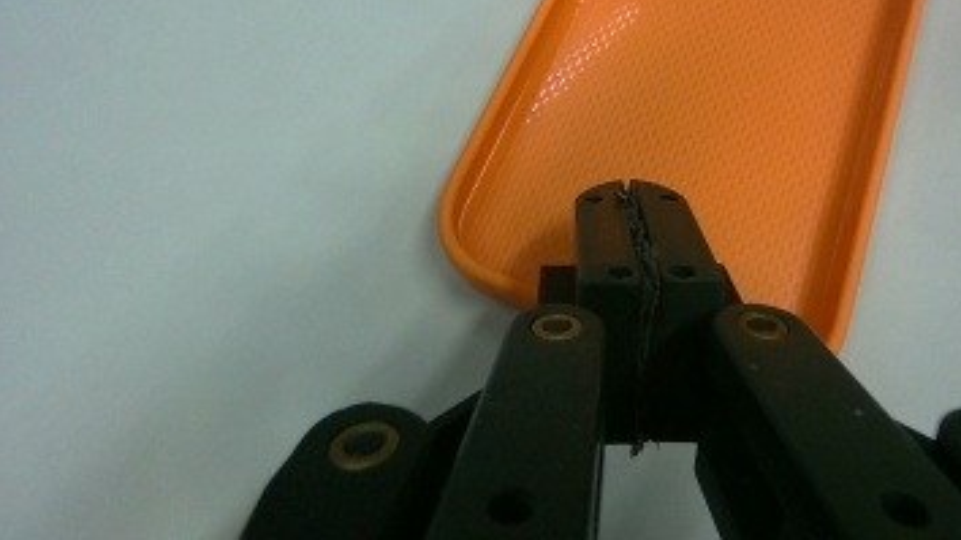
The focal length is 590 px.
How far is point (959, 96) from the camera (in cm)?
12.9
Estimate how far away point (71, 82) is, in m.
0.130
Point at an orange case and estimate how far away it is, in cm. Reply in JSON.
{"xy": [704, 80], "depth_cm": 12.1}
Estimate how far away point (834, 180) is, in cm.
11.9
